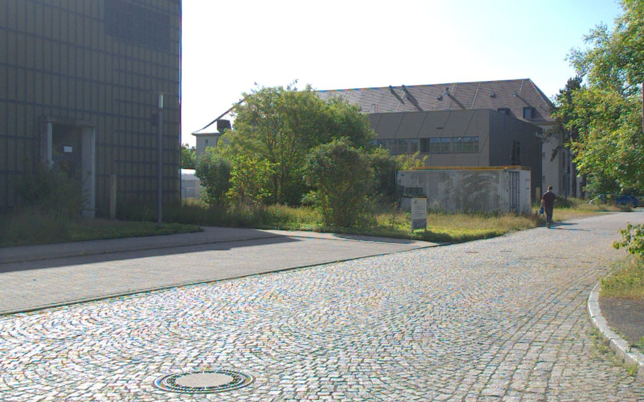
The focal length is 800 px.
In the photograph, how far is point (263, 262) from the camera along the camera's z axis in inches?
669

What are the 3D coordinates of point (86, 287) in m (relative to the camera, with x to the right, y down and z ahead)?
(-3.51, 1.24, 12.20)

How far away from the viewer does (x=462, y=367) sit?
271 inches

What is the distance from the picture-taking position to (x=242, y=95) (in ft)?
145

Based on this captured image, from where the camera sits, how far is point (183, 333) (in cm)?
848

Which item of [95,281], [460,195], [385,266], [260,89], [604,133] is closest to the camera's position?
[95,281]

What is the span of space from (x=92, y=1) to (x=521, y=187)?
900 inches

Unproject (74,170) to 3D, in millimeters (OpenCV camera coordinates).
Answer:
(-9644, -1154, 31731)

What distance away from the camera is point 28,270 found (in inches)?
571

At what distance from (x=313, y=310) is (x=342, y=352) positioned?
2681mm

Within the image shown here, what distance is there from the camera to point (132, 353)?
739cm

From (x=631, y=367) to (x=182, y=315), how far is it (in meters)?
5.13

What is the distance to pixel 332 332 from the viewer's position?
8493 millimetres

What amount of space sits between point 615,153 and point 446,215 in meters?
23.8

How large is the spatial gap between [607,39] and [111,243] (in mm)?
12796

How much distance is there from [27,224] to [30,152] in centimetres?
972

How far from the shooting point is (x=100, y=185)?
32311 millimetres

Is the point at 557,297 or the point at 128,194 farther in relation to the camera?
the point at 128,194

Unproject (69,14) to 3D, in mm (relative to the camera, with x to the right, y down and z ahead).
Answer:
(-9559, -6777, 30740)

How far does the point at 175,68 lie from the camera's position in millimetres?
36421

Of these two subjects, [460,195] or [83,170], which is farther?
[460,195]

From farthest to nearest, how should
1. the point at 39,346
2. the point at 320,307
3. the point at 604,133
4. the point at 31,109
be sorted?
the point at 31,109
the point at 604,133
the point at 320,307
the point at 39,346

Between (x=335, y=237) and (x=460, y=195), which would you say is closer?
(x=335, y=237)
